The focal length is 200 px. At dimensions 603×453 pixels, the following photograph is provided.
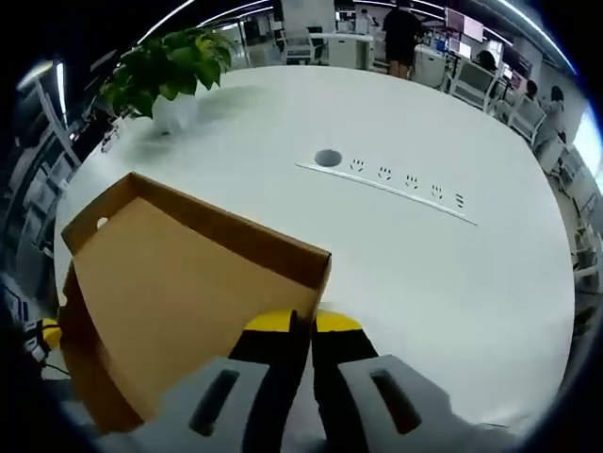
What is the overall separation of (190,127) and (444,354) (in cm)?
65.1

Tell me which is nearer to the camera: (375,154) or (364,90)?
(375,154)

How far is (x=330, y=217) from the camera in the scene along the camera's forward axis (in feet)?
0.76

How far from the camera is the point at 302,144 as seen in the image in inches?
12.20

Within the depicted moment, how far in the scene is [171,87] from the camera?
28.6 centimetres

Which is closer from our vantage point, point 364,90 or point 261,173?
point 261,173

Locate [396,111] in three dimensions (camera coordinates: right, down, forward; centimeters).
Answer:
(21.3, -25.3, 36.4)

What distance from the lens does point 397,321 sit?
0.524ft

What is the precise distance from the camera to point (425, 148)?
288 mm

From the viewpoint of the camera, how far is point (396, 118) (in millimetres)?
347

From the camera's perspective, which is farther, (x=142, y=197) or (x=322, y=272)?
(x=142, y=197)

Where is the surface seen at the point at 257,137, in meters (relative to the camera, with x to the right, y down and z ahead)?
(-0.083, -0.159, 0.338)

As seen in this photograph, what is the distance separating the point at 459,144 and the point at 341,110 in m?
0.27

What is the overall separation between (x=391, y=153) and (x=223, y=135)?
1.067 feet

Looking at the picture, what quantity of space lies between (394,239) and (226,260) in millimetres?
175

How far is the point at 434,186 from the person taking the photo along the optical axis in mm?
242

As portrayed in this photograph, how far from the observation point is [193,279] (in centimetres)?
14.3
